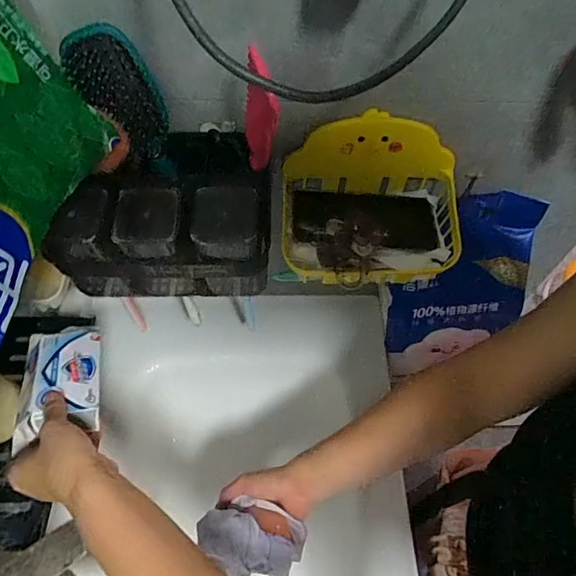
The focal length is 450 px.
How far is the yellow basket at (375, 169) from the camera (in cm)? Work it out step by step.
Edge pixels: (282, 197), (456, 197)
Real size: about 18.7 cm
Size in the image = 456 - 282 = 174 px
Distance from the camera = focal length * real size / size in the image = 450 * 18.7 / 174 = 48.4 cm
